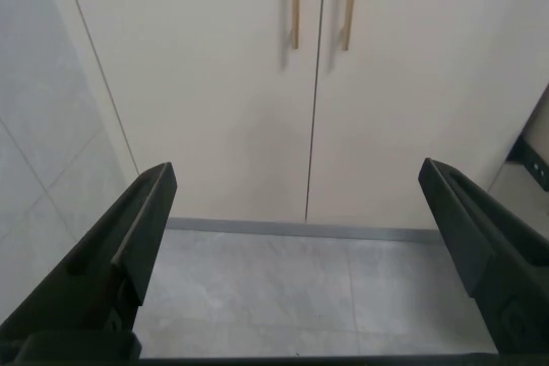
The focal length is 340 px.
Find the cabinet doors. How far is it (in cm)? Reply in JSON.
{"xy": [214, 102], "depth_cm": 67.5}
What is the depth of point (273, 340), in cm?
77.6
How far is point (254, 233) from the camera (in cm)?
102.3
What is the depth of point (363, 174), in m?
0.776
